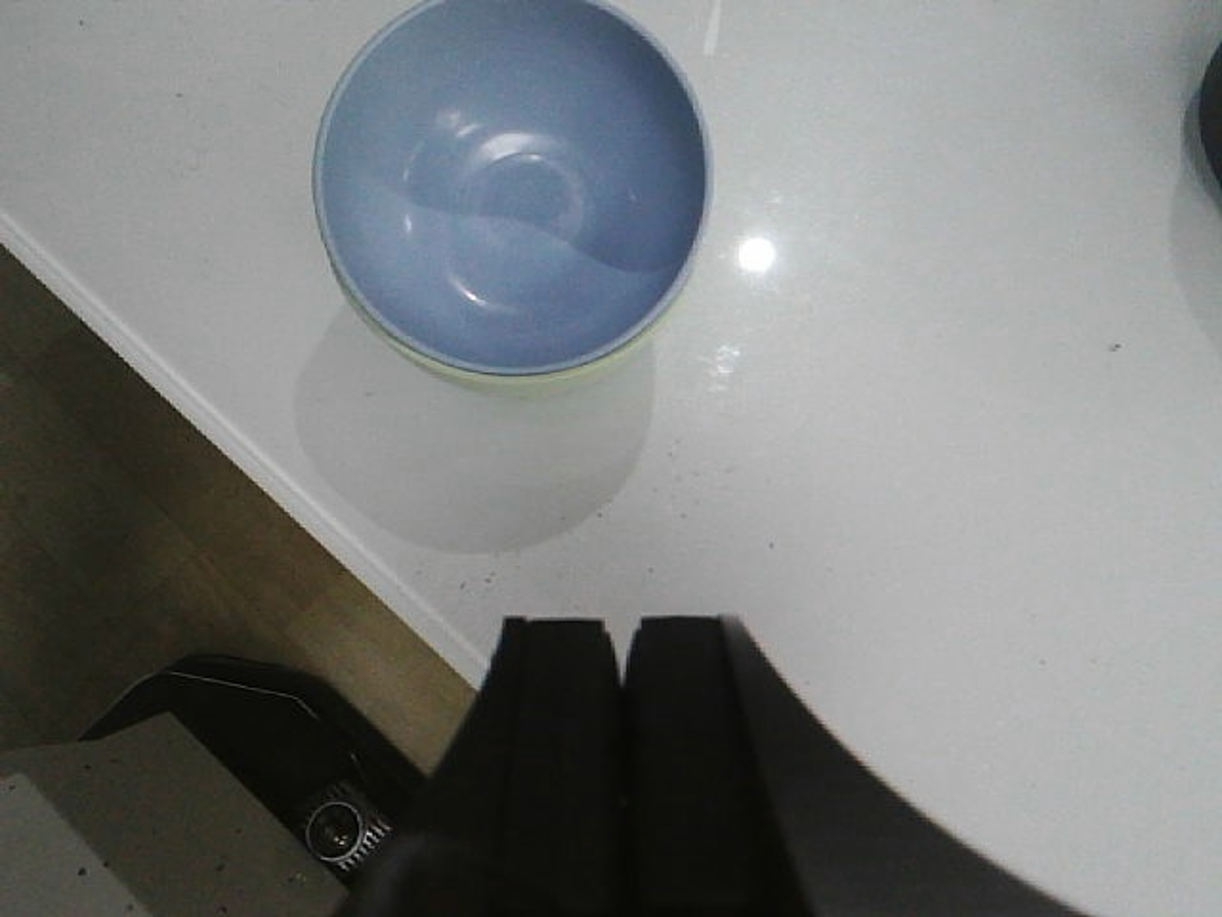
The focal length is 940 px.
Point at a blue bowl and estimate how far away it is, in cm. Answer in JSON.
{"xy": [510, 163], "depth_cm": 37.3}
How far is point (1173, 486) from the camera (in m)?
0.370
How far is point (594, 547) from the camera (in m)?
0.353
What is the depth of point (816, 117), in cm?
42.5
